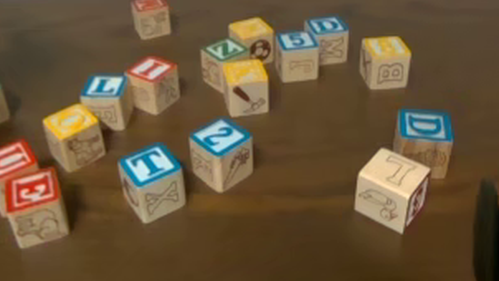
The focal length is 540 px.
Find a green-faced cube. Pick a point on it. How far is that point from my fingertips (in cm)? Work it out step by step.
Where the fingertips would meet: pixel (200, 264), depth ≈ 9.5 cm
Green-faced cube: pixel (227, 52), depth ≈ 42.8 cm
Ahead = object depth − fingertip depth = 42.8 − 9.5 = 33.3 cm
Right of the fingertips ≈ 2.1 cm
Down from the fingertips ≈ -4.7 cm
Total distance = √(ahead² + right² + down²) = √(33.3² + 2.1² + (-4.7)²) = 33.7 cm
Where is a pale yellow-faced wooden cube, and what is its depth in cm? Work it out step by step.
Location: (392, 177)
Edge pixels: (359, 175), (423, 204)
Size in the image = √((423 − 359)² + (204 − 175)²) = 70 px
Actual size ≈ 3.8 cm
Distance = focal length × actual size / size in the image = 540 × 3.8 / 70 = 29.3 cm
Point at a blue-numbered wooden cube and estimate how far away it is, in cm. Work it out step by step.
Location: (149, 169)
Edge pixels: (138, 151), (168, 214)
Size in the image = √((168 − 138)² + (214 − 151)²) = 70 px
Actual size ≈ 4.2 cm
Distance = focal length × actual size / size in the image = 540 × 4.2 / 70 = 32.4 cm
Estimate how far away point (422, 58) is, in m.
0.459
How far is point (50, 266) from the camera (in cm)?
30.1
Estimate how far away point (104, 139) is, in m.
0.395
